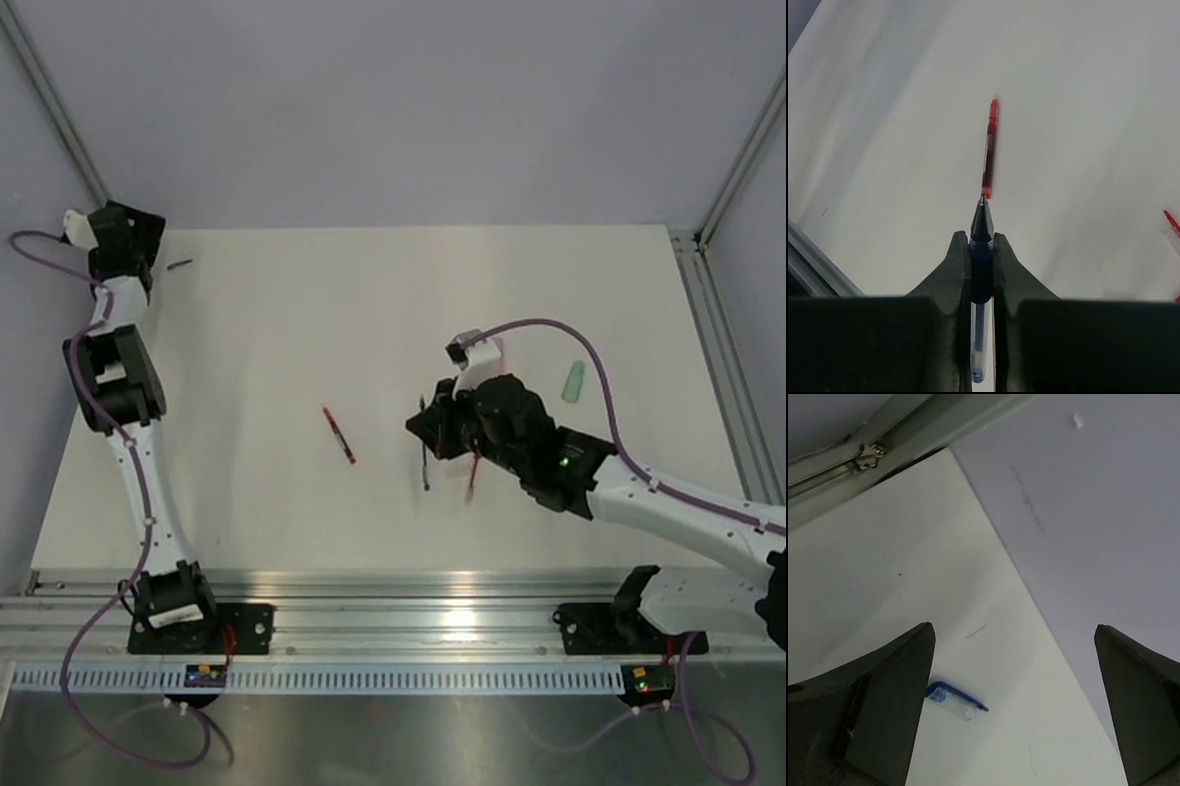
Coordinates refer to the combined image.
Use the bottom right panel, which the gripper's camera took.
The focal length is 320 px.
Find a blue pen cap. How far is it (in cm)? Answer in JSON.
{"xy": [955, 700], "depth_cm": 19.5}
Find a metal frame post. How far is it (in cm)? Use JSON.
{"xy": [856, 459], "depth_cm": 16.8}
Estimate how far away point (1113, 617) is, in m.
0.228
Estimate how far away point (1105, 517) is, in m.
0.181
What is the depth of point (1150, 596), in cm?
20.0
